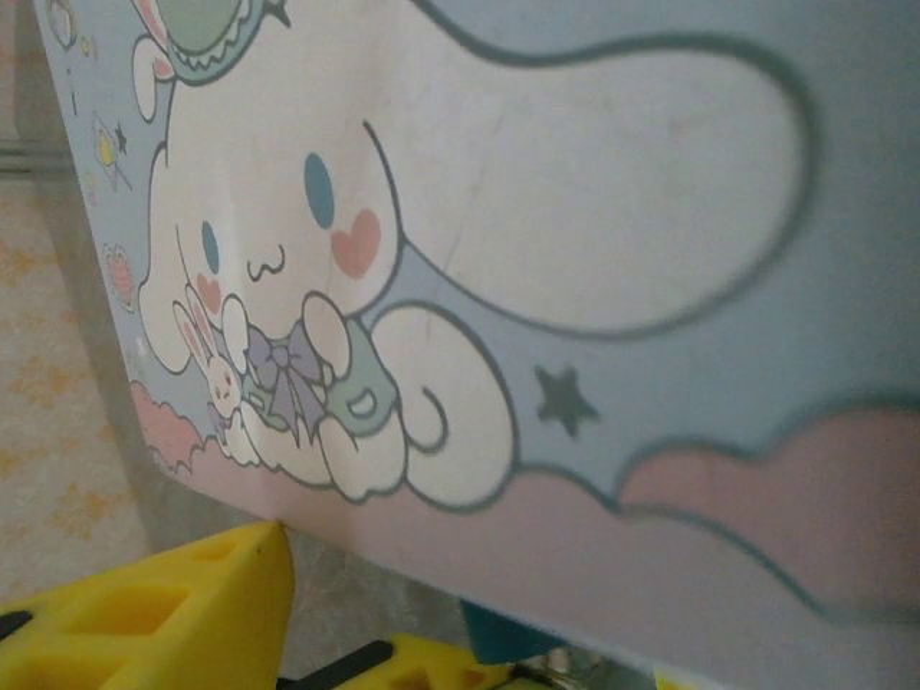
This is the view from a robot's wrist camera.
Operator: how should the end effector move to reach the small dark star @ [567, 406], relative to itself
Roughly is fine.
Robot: Right by 1 cm, up by 5 cm and back by 3 cm.
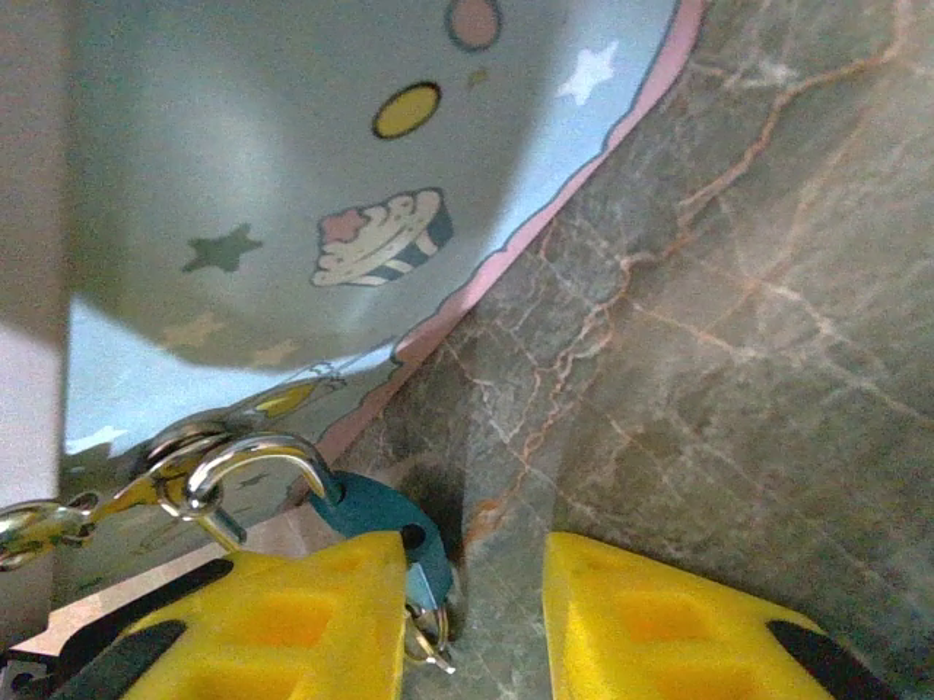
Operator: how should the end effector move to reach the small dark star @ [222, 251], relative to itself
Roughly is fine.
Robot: Left by 3 cm, up by 6 cm and back by 1 cm.
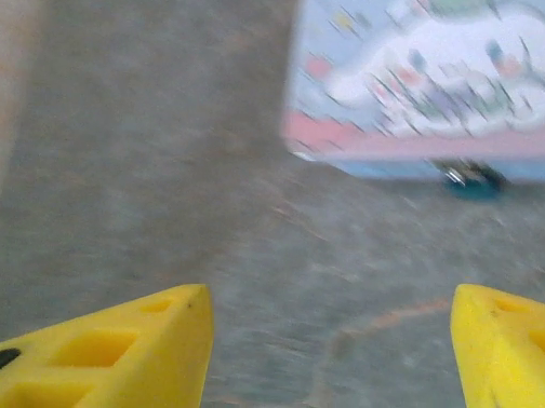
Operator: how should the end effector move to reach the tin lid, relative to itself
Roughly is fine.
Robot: Right by 7 cm, up by 4 cm and forward by 12 cm.
